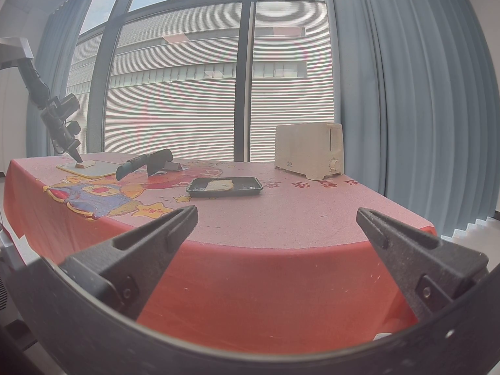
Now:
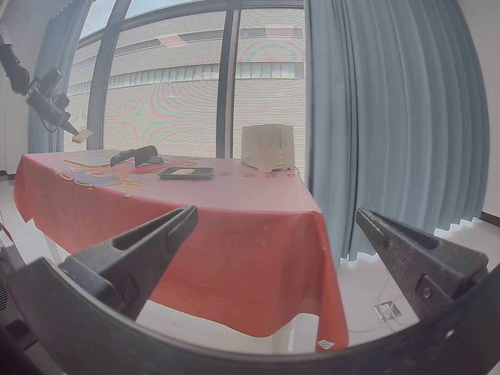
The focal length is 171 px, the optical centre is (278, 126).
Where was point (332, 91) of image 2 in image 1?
[363, 88]
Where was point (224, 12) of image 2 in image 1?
[238, 5]
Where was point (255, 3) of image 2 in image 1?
out of view
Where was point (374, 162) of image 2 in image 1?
[402, 164]
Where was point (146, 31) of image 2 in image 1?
[151, 24]
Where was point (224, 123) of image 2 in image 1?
[242, 124]
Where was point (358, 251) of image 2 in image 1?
hidden
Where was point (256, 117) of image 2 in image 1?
[276, 117]
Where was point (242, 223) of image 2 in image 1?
[358, 260]
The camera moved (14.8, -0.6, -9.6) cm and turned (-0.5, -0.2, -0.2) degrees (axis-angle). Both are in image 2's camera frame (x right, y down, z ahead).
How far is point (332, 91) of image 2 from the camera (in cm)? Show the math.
In image 1: (363, 88)
Lens distortion: too large to triangulate
Depth by eye ≈ 95.1 cm
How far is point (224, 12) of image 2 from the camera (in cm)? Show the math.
In image 1: (238, 5)
Lens distortion: too large to triangulate
Depth by eye ≈ 125.7 cm
